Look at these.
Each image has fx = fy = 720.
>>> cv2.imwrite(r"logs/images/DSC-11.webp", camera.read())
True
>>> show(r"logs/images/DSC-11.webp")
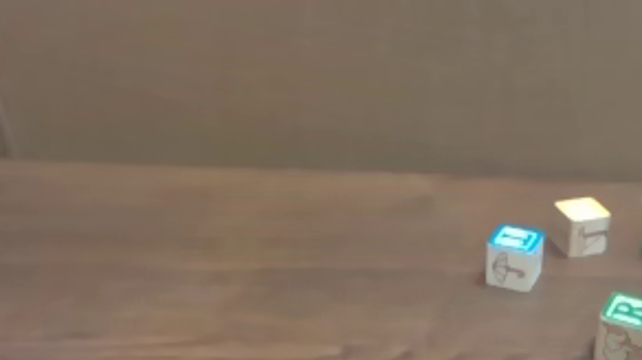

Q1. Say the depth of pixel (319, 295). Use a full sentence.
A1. The distance between the lens and pixel (319, 295) is 45.7 centimetres.

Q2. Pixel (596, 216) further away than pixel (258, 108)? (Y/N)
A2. N

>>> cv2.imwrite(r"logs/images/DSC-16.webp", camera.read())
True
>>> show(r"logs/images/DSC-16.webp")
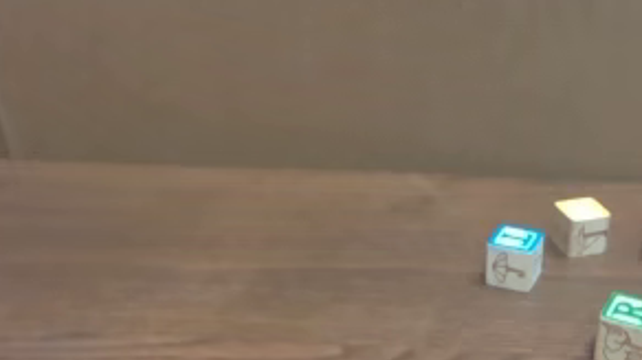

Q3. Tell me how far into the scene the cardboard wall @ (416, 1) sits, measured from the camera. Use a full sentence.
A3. Seen from the camera, the cardboard wall @ (416, 1) lies at a depth of 58.6 centimetres.

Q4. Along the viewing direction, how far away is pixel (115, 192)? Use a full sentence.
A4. From the lens, pixel (115, 192) is about 62.8 centimetres away.

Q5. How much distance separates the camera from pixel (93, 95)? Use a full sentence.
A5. Pixel (93, 95) is at a depth of 71.1 centimetres.

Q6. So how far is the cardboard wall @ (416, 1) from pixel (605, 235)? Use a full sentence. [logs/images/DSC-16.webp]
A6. The distance of the cardboard wall @ (416, 1) from pixel (605, 235) is about 24.6 centimetres.

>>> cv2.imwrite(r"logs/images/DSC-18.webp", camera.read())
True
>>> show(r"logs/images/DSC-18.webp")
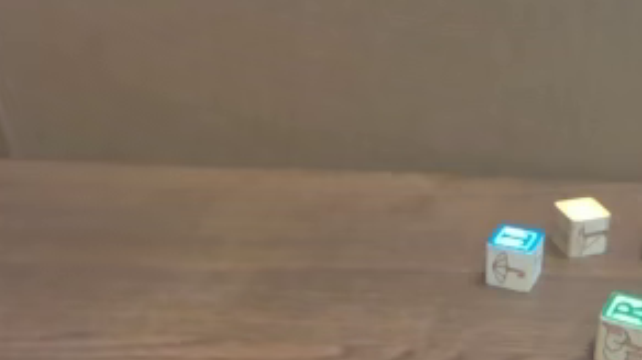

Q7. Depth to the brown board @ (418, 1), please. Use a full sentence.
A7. From the viewpoint of this photo, the brown board @ (418, 1) is 58.6 centimetres away.

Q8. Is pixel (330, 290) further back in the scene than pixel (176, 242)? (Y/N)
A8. N

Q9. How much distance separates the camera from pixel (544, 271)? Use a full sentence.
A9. The camera is separated from pixel (544, 271) by 45.5 centimetres.

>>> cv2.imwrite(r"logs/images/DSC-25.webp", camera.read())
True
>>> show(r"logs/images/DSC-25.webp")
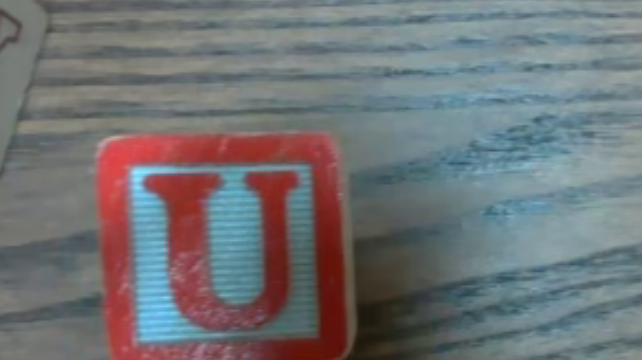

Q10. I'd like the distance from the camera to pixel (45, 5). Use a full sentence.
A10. Pixel (45, 5) is at a depth of 13.1 centimetres.

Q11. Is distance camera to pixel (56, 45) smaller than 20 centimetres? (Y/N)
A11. Y

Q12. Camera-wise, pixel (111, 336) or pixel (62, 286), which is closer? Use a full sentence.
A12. Pixel (111, 336) and pixel (62, 286) differ in depth, and the closer of them is pixel (111, 336).

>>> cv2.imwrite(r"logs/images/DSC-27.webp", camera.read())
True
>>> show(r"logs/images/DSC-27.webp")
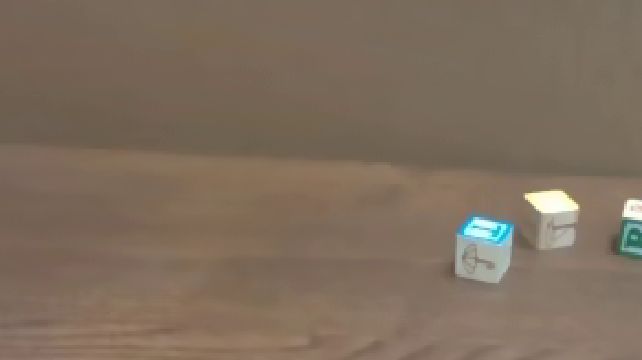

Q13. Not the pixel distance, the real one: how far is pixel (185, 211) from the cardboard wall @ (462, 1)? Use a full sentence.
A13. Pixel (185, 211) and the cardboard wall @ (462, 1) are 26.6 centimetres apart.

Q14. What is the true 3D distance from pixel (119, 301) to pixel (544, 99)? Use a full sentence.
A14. The distance separating pixel (119, 301) and pixel (544, 99) is roughly 36.0 centimetres.

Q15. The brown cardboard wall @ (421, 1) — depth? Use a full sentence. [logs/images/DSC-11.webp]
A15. The depth at the brown cardboard wall @ (421, 1) is 59.7 centimetres.

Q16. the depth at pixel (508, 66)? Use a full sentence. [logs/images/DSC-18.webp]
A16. Looking through the camera, pixel (508, 66) is about 58.5 centimetres away.

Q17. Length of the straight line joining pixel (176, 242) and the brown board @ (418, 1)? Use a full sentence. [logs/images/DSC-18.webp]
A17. Going straight from pixel (176, 242) to the brown board @ (418, 1) covers 26.5 centimetres.

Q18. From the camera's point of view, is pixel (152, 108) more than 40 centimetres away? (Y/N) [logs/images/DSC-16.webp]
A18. Y

